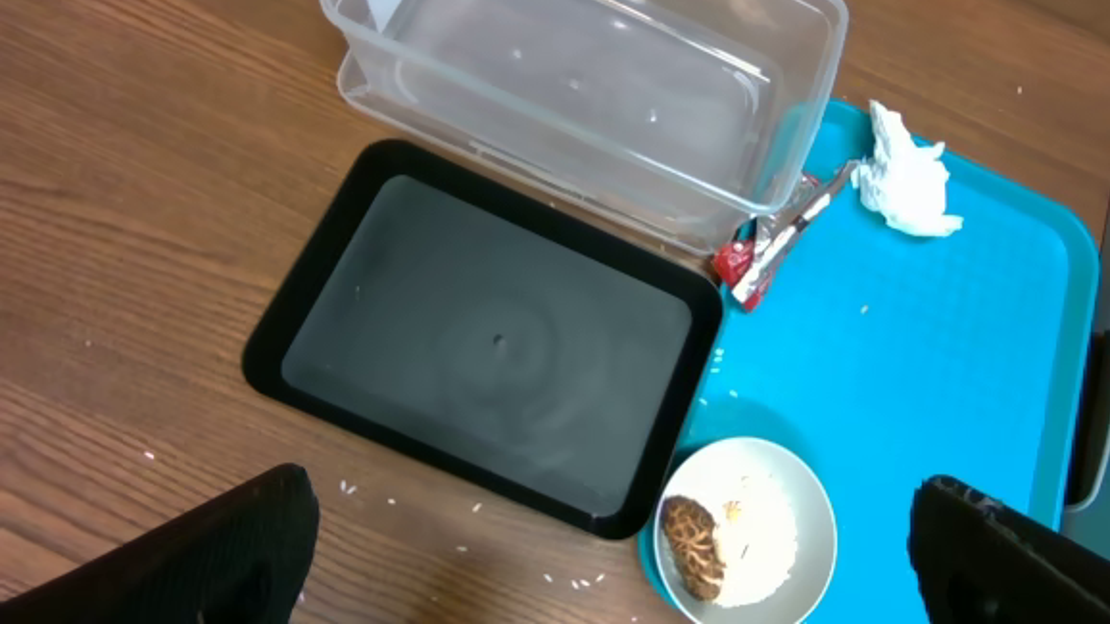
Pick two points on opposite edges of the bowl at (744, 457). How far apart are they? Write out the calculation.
Physical size ≈ 12.2 cm
Opposite edges: (653, 530), (834, 530)
Size in the image = 834 - 653 = 181 px
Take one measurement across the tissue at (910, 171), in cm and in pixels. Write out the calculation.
Physical size ≈ 6.4 cm
Opposite edges: (882, 214), (928, 146)
Size in the image = √((928 - 882)² + (214 - 146)²) = 82 px
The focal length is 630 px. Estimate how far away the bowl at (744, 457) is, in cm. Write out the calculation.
Depth = focal length · physical size / size in the image = 630 · 12.2 / 181 = 42.5 cm
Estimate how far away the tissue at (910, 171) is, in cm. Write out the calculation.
Depth = focal length · physical size / size in the image = 630 · 6.4 / 82 = 49.2 cm
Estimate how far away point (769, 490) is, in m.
0.43
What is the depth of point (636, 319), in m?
0.45
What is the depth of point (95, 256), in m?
0.40
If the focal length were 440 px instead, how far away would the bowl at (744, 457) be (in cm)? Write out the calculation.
Depth = focal length · physical size / size in the image = 440 · 12.2 / 181 = 29.7 cm
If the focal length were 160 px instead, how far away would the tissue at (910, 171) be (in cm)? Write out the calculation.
Depth = focal length · physical size / size in the image = 160 · 6.4 / 82 = 12.5 cm
